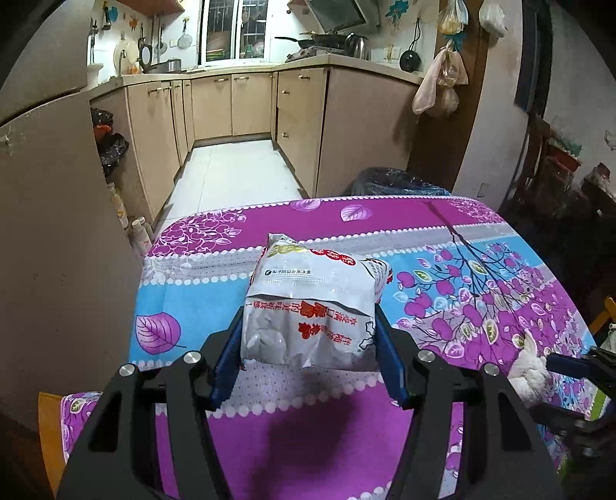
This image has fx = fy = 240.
The floral table at (481, 231) and the spot at (289, 406) are 36 cm apart.
Looking at the spot at (289, 406) and the floral table at (481, 231), what sits nearer the lens is the spot at (289, 406).
When the spot at (403, 176) and the spot at (376, 433) are compared by camera distance, the farther is the spot at (403, 176).
